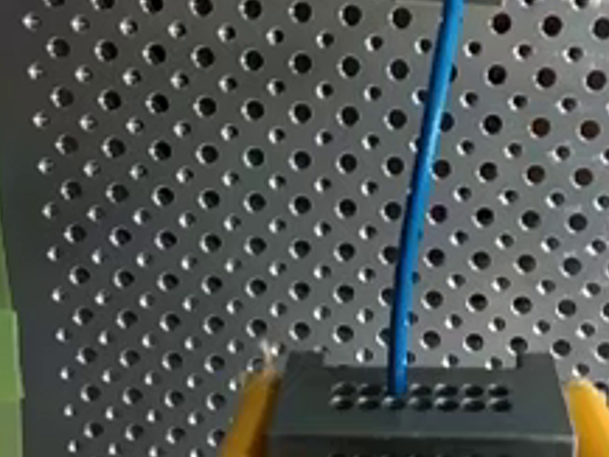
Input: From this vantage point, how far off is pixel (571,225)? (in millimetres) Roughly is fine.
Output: 359 millimetres.
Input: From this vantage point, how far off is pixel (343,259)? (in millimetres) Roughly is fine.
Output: 379 millimetres.
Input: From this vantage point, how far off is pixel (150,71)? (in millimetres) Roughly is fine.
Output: 365 millimetres.
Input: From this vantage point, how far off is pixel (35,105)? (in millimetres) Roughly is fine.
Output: 378 millimetres.
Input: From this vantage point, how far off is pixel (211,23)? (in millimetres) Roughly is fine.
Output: 355 millimetres.
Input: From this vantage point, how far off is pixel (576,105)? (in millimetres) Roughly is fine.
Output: 339 millimetres.
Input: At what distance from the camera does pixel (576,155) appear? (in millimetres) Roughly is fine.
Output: 345 millimetres.
